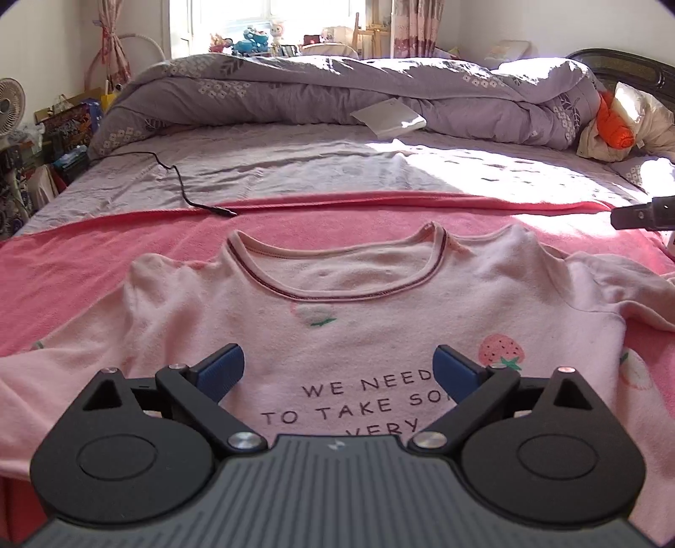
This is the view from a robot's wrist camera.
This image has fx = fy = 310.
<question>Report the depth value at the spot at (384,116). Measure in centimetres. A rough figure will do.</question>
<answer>70 centimetres</answer>
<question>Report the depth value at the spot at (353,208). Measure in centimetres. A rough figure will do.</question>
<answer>35 centimetres</answer>
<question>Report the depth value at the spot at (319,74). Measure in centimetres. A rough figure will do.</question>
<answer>72 centimetres</answer>
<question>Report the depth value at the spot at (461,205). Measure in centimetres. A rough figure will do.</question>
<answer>37 centimetres</answer>
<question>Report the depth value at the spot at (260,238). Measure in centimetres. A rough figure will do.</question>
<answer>29 centimetres</answer>
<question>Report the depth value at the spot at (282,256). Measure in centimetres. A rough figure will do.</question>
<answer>26 centimetres</answer>
